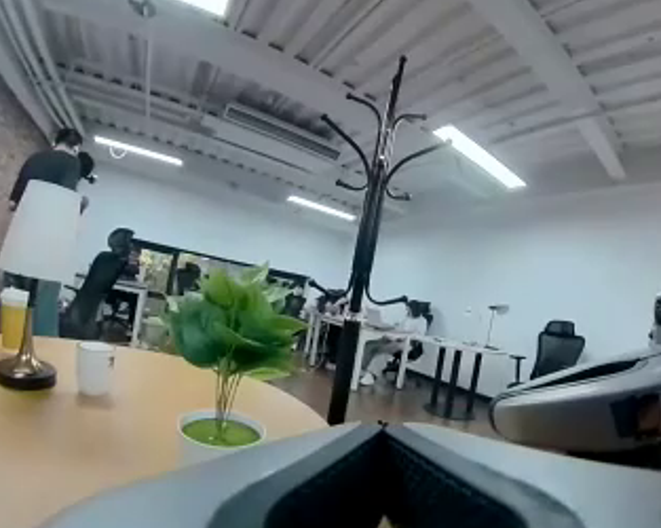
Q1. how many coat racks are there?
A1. there is one coat rack.

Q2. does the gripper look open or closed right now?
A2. the gripper looks open, with a gap between its two jaws.

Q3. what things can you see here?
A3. i can see a potted plant, a white mug, a lamp with a white shade, a black coat rack, some desks and office chairs, and a few people.

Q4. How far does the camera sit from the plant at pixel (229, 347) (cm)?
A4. roughly 35 centimetres

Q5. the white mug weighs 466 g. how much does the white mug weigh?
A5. 466 g

